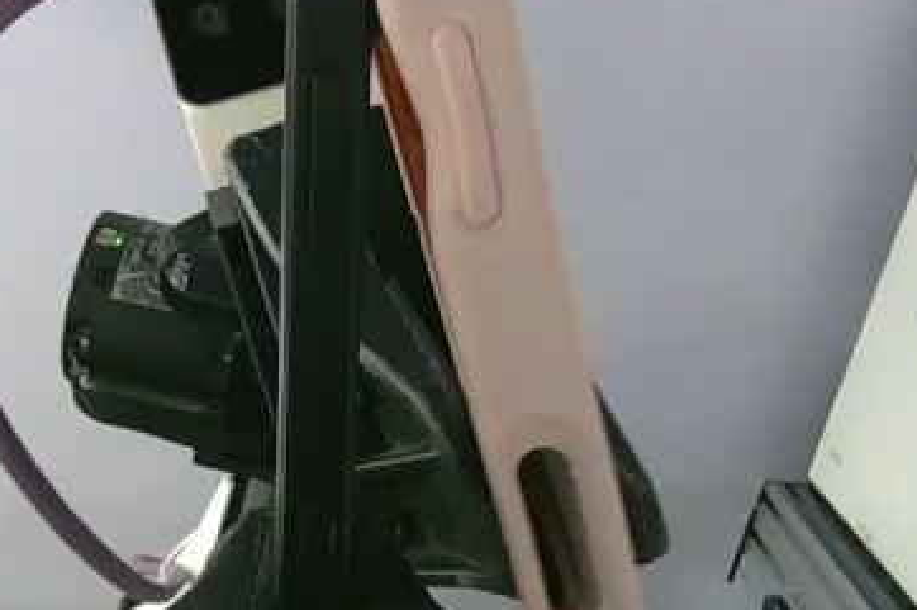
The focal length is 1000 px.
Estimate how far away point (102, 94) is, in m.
0.681
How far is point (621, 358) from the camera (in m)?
0.737
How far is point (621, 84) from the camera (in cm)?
66.7
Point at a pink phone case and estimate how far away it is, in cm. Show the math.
Location: (454, 77)
Edge pixels: (430, 265), (562, 239)
Apparent size = √((562 - 430)² + (265 - 239)²) = 135 px
Physical size ≈ 1.3 cm
Distance = focal length · physical size / apparent size = 1000 · 1.3 / 135 = 9.6 cm
